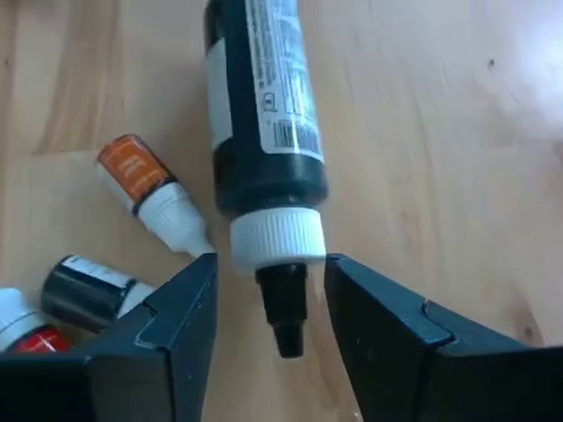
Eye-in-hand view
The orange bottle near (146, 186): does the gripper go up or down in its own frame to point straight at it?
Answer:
Up
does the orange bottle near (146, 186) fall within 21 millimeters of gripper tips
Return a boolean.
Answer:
False
